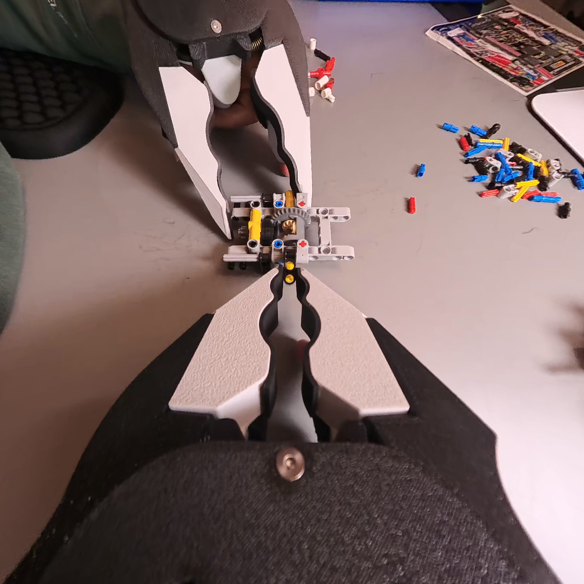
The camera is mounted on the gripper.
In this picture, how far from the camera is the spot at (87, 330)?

~155 millimeters

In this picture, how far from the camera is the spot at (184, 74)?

~143 millimeters

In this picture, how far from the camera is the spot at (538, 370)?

~158 millimeters

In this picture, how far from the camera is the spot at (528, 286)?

~183 millimeters

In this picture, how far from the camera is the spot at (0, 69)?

~227 millimeters

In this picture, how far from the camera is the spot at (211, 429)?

~60 millimeters

